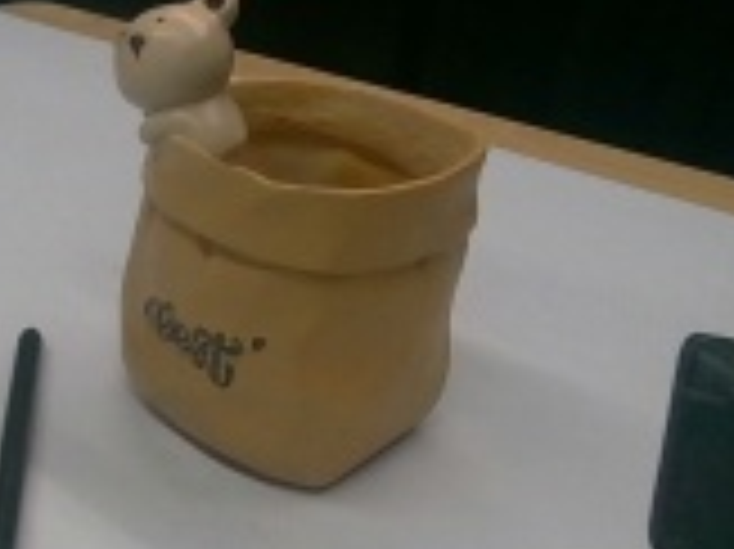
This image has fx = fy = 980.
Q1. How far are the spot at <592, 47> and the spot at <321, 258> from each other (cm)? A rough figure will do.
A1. Approximately 189 cm.

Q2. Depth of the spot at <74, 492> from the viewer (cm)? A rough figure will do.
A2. 22 cm from the camera.

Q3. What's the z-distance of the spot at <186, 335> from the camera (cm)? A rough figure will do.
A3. It's roughly 23 cm from the lens.

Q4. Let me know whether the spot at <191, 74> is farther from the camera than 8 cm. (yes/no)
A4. yes

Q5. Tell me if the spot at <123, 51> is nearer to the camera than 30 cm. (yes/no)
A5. yes

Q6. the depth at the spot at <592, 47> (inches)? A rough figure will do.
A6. It's 79 in away.

